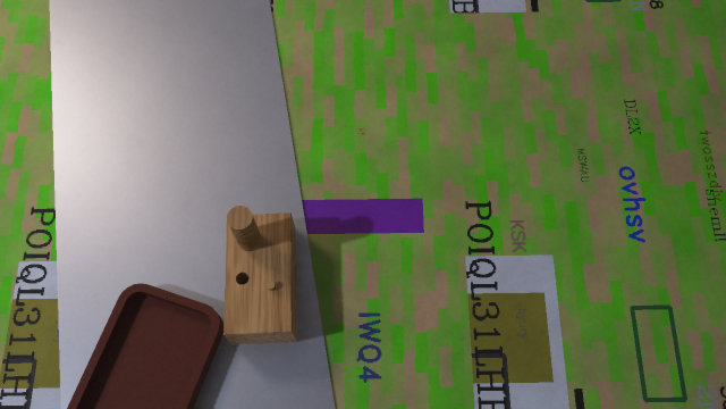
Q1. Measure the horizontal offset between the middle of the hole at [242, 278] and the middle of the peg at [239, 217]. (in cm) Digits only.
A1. 3

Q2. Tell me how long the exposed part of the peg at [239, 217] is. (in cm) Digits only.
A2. 5

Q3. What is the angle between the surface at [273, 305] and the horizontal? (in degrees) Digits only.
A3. 0

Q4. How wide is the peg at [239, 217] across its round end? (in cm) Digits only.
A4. 2

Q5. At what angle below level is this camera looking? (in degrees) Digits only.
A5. 68

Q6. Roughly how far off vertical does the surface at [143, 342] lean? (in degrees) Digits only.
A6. 90

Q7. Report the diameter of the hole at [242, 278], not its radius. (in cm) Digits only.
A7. 1

